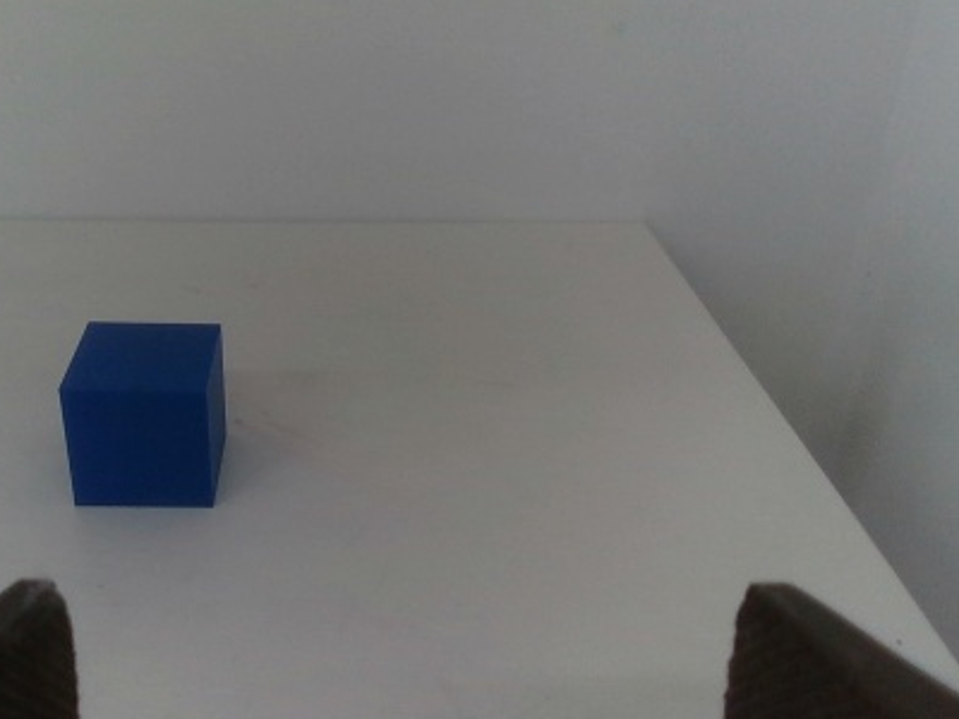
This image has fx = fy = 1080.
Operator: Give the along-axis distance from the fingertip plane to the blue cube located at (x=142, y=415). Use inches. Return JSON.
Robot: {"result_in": 10.0}
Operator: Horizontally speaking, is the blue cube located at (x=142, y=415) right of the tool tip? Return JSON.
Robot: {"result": false}
